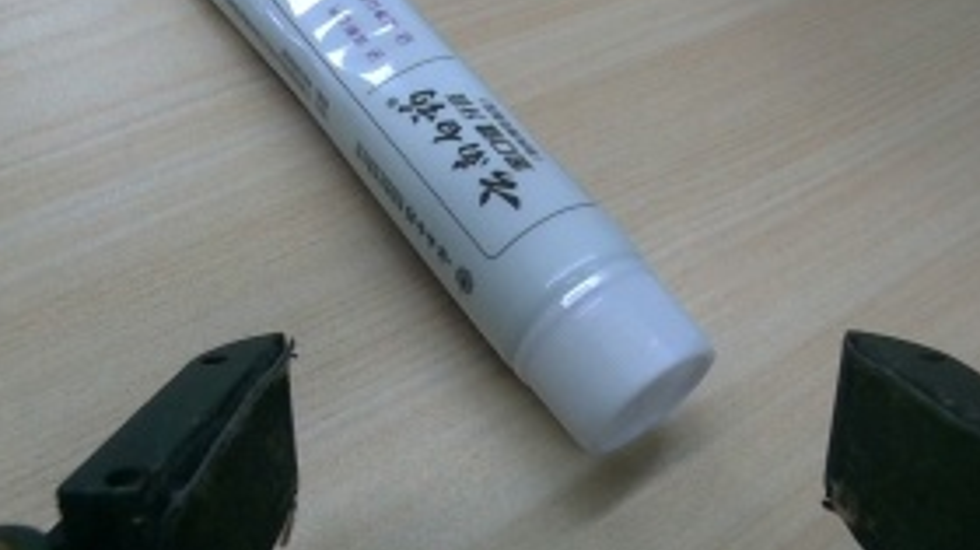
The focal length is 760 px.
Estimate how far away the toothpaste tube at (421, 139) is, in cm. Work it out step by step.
True span ≈ 2.8 cm
Edge pixels: (369, 183), (485, 87)
Span in pixels = sqrt((485 - 369)^2 + (183 - 87)^2) = 151 px
Distance from the camera = focal length * true span / span in pixels = 760 * 2.8 / 151 = 14.1 cm
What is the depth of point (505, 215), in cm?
12.6
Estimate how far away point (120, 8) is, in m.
0.181
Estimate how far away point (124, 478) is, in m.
0.065
